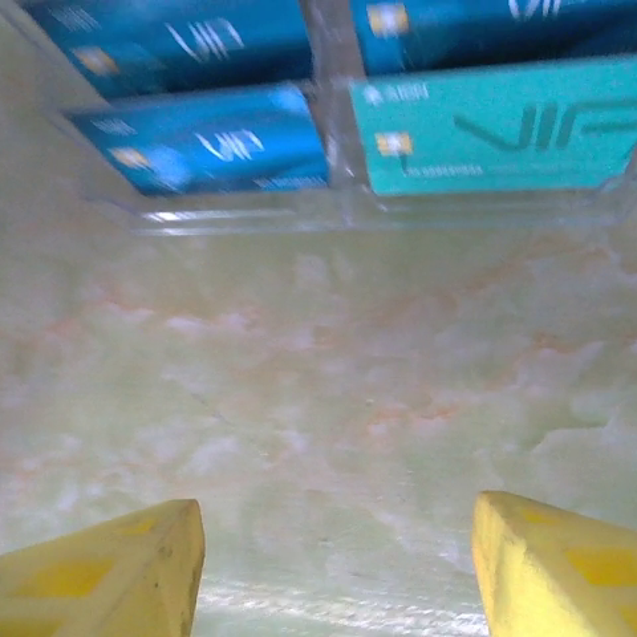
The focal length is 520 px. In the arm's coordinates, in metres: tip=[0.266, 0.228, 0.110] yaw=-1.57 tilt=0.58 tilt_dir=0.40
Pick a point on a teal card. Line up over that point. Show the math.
Teal card: at (555, 125)
Spot straight below the gripper: (405, 441)
Error right in the picture ≈ 0.053 m
Error up in the picture ≈ 0.099 m
Picture right, in the arm's axes = (cos(yaw), sin(yaw)) = (cos(-1.57), sin(-1.57)) = (0.001, -1.000)
Picture up, in the arm's axes = (-sin(yaw), cos(yaw)) = (1.000, 0.001)
Move = error right × picture right + error up × picture up = 0.053 × (0.001, -1.000) + 0.099 × (1.000, 0.001) = (0.099, -0.053) m
New position = tip + move = (0.266, 0.228) + (0.099, -0.053) = (0.365, 0.175) m
Distance to move = √(0.099² + (-0.053)²) = 0.112 m
Lined up before moving (within 0.02 m)? 0.112 ≥ 0.02, so no
